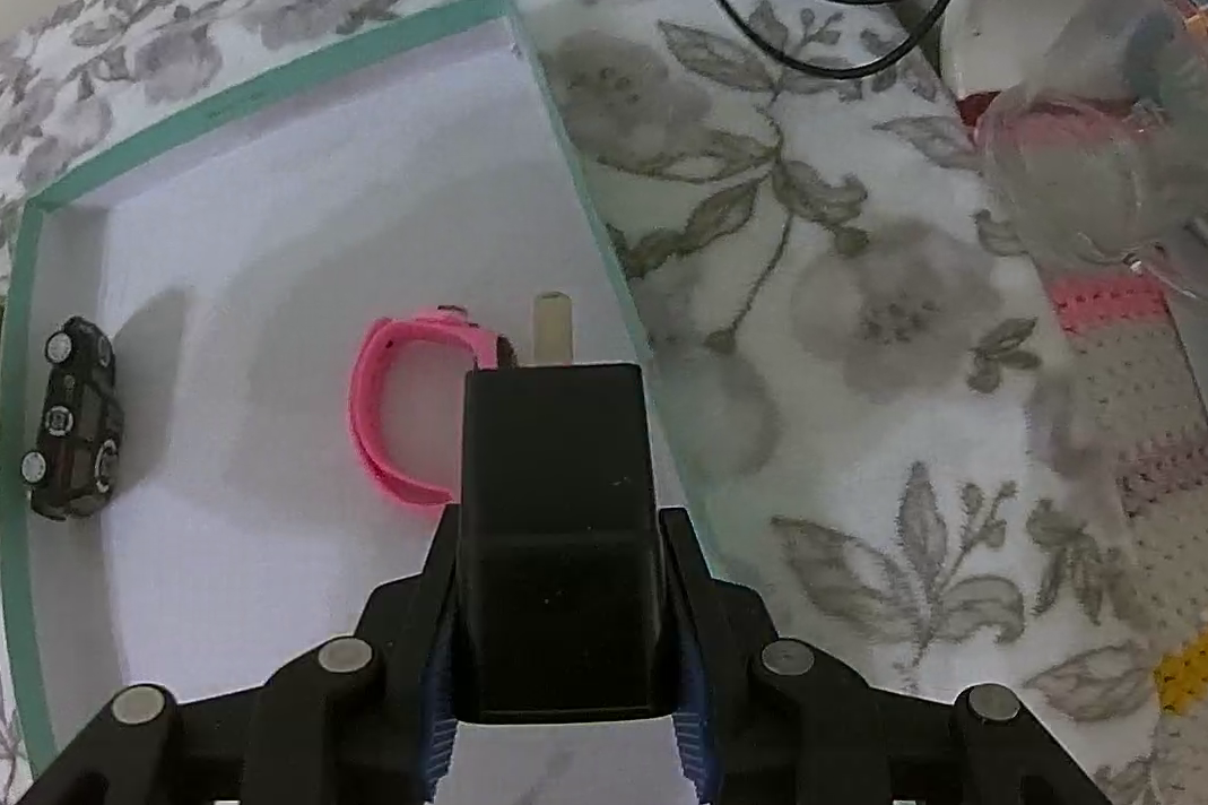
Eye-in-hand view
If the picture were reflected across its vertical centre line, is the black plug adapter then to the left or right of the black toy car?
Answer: left
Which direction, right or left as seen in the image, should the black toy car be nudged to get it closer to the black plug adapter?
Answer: right
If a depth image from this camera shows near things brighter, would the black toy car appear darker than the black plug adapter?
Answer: yes
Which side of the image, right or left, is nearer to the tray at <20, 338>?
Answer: left
